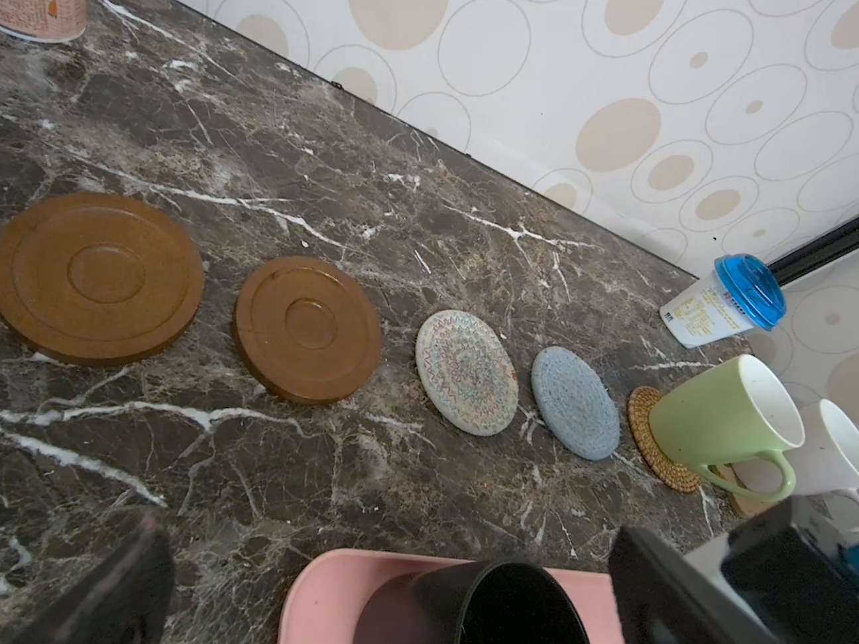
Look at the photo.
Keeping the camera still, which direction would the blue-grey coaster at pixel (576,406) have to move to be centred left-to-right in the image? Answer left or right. left
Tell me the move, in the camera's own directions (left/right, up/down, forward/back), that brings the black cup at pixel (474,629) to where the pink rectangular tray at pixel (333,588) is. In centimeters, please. 8.0 left, then 2.4 up, then 0.3 back
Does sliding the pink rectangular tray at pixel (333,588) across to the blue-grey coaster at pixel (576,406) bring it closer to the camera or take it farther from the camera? farther
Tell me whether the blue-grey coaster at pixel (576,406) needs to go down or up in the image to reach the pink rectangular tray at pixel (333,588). down
